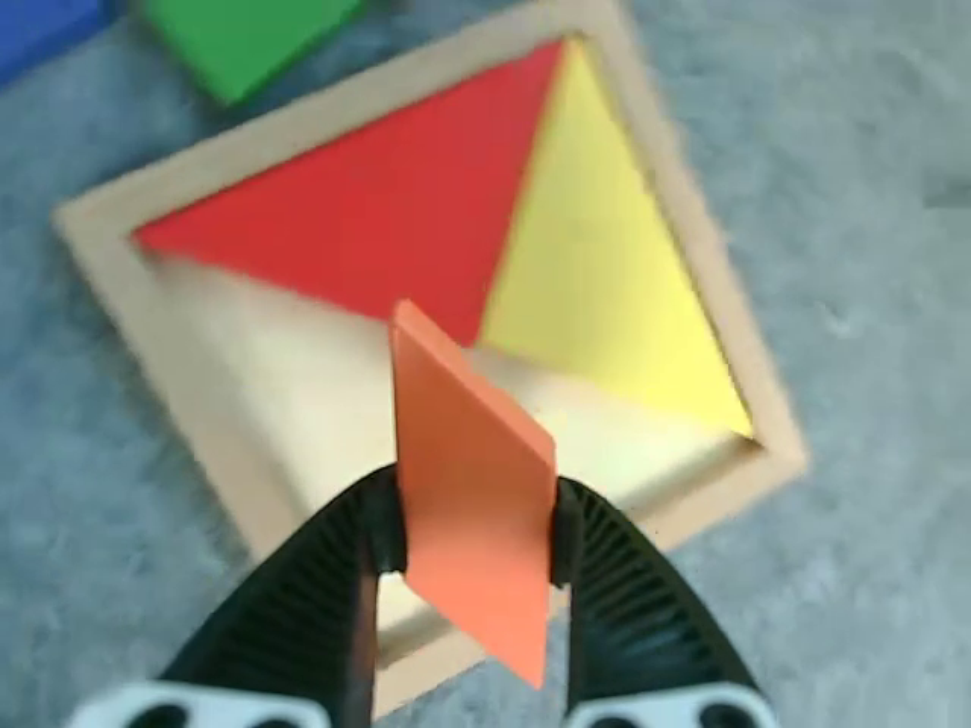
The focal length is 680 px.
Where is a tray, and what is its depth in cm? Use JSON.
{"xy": [106, 258], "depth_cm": 13.1}
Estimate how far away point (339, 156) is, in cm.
13.8
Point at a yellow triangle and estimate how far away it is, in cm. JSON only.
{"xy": [600, 290], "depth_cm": 15.2}
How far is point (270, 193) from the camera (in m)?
0.136
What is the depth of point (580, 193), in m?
0.150
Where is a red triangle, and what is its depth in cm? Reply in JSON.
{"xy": [381, 213], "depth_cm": 14.1}
